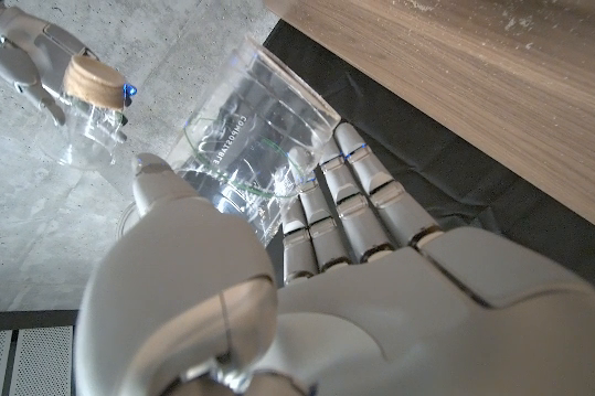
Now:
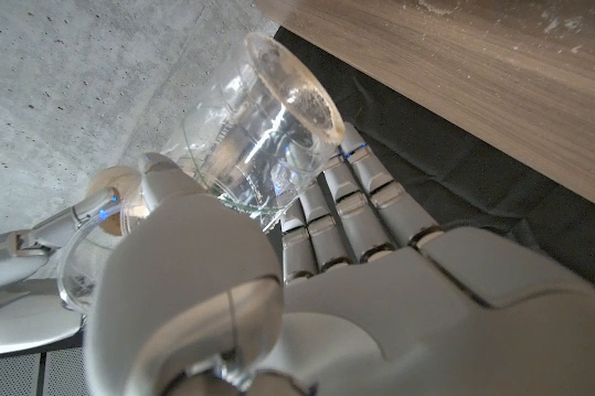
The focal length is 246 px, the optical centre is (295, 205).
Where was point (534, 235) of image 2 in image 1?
[497, 221]
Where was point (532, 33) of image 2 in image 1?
[496, 30]
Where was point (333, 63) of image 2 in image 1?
[329, 58]
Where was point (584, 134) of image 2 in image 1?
[537, 125]
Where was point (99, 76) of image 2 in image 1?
[96, 49]
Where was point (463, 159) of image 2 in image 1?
[440, 152]
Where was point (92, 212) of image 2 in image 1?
moved
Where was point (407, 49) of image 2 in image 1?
[396, 44]
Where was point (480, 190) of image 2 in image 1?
[454, 180]
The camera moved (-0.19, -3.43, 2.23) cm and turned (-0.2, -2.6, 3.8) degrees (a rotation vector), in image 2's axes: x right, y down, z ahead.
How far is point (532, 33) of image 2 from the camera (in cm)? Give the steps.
In image 1: (496, 30)
Lens distortion: small, but non-square pixels can throw off triangulation
Depth ≈ 18.4 cm
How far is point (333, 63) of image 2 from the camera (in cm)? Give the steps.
In image 1: (329, 58)
Lens distortion: small, but non-square pixels can throw off triangulation
Depth ≈ 61.5 cm
